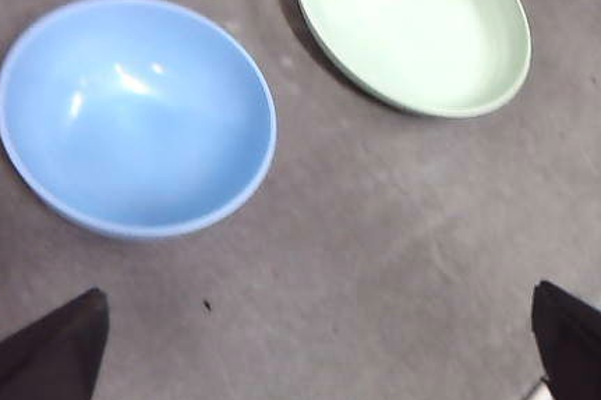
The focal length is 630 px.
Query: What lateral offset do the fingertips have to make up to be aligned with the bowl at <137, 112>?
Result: It comes to 10.9 cm to the left.
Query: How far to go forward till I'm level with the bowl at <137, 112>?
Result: 24.8 cm along the approach axis.
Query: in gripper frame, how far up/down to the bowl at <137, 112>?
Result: Go 3.7 cm down.
